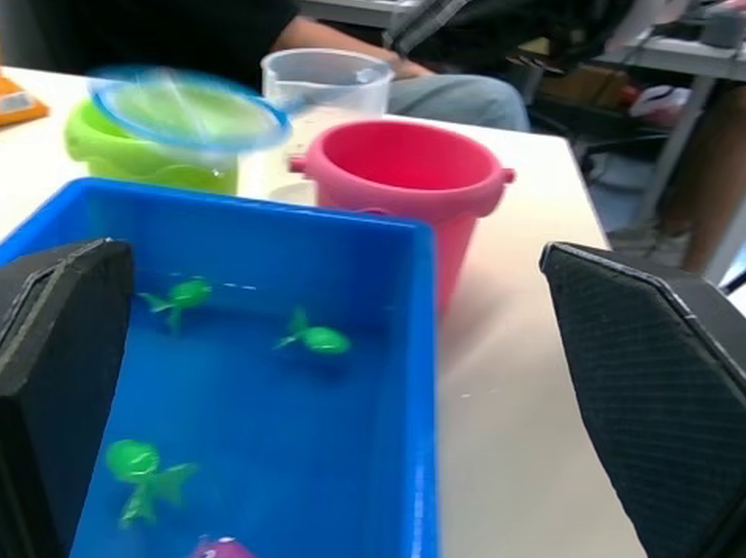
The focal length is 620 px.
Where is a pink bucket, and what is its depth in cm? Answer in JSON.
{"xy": [404, 169], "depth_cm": 38.3}
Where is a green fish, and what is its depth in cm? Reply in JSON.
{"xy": [325, 340], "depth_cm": 31.3}
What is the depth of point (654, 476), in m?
0.07
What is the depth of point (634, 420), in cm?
7.5
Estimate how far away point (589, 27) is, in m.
0.28
